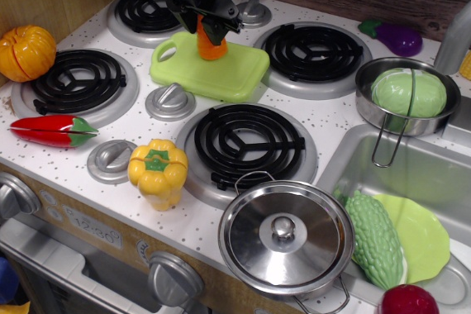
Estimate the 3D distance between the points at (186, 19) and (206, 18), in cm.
5.1
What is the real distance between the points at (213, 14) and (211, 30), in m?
0.019
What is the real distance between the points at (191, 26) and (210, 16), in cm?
6.4
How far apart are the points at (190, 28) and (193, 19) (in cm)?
1.0
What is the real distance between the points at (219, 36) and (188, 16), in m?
0.050
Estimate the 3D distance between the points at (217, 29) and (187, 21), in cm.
5.5
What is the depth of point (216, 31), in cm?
48.0
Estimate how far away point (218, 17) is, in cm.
46.8
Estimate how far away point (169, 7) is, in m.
0.499
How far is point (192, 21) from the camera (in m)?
0.527
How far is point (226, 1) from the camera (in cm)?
45.5
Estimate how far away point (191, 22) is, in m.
0.528
